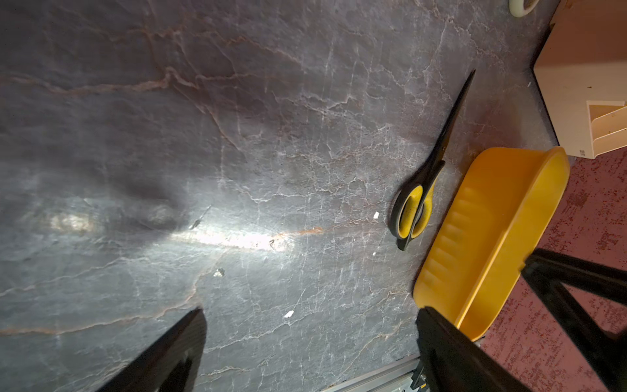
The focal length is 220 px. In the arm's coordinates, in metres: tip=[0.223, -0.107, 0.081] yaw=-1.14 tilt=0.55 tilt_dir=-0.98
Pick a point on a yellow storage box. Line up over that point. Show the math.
Yellow storage box: pixel (492, 238)
Where the gripper would land: (257, 237)
Error right in the image ≈ 0.228 m
Error up in the image ≈ -0.044 m
Image right, in the arm's axes = (cos(yaw), sin(yaw)) = (cos(-1.14), sin(-1.14)) = (0.418, -0.909)
Image up, in the arm's axes = (-sin(yaw), cos(yaw)) = (0.909, 0.418)
Move = error right × image right + error up × image up = 0.228 × (0.418, -0.909) + (-0.044) × (0.909, 0.418) = (0.055, -0.226) m
Target = tip + move = (0.223, -0.107) + (0.055, -0.226) = (0.278, -0.333) m
Distance to move = √(0.055² + (-0.226)²) = 0.233 m
Already lined up (within 0.02 m)? 0.233 ≥ 0.02, so no
